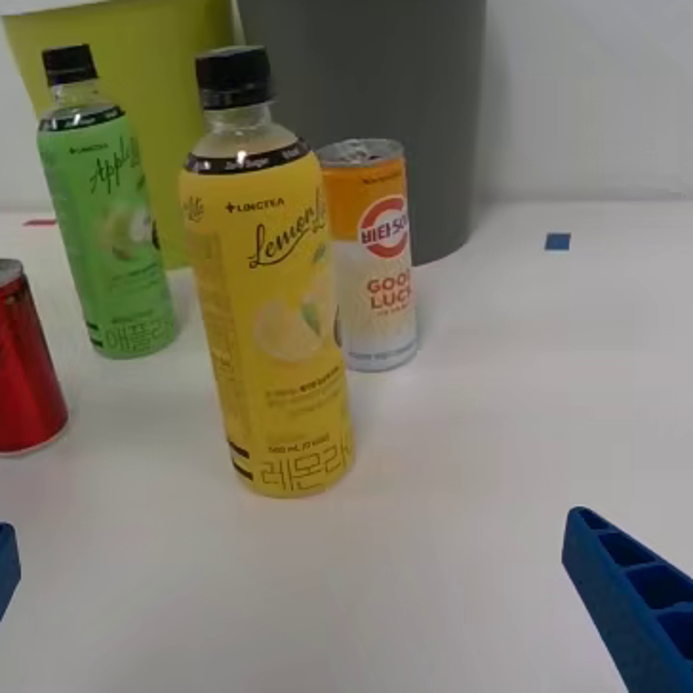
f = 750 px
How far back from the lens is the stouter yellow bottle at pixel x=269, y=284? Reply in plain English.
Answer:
The stouter yellow bottle at pixel x=269, y=284 lies at roughly 0.316 meters from the camera.
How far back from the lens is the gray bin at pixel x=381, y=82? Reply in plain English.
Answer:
The gray bin at pixel x=381, y=82 lies at roughly 0.532 meters from the camera.
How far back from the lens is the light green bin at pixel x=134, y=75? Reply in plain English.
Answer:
The light green bin at pixel x=134, y=75 lies at roughly 0.582 meters from the camera.
